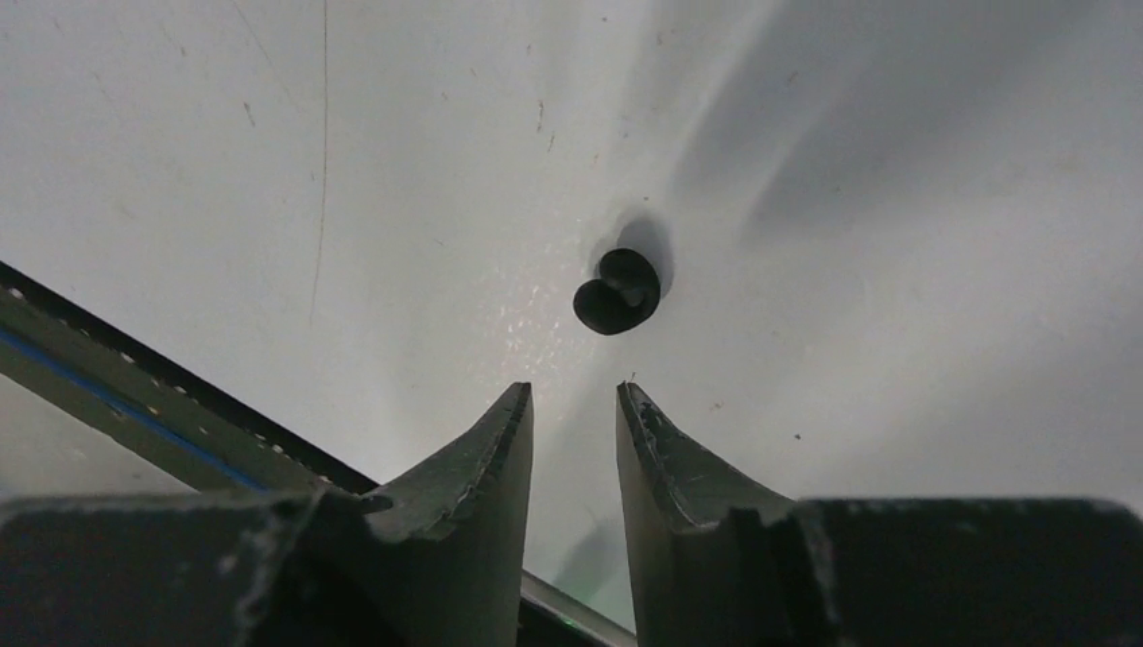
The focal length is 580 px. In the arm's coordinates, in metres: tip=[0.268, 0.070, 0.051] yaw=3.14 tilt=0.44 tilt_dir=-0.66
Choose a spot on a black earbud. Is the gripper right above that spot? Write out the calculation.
Black earbud: at (616, 297)
Going straight down, the gripper lands at: (610, 327)
Gap right in the picture: about 0.001 m
Gap up in the picture: about 0.009 m
Picture right, in the arm's axes = (cos(yaw), sin(yaw)) = (cos(3.14), sin(3.14)) = (-1.000, 0.002)
Picture up, in the arm's axes = (-sin(yaw), cos(yaw)) = (-0.002, -1.000)
Move = gap right * picture right + gap up * picture up = 0.001 * (-1.000, 0.002) + 0.009 * (-0.002, -1.000) = (-0.001, -0.009) m
Goal = tip + move = (0.268, 0.070) + (-0.001, -0.009) = (0.267, 0.061) m
Length of the move = sqrt((-0.001)^2 + (-0.009)^2) = 0.009 m
Lined up (within 0.02 m)? 0.009 < 0.02, so yes
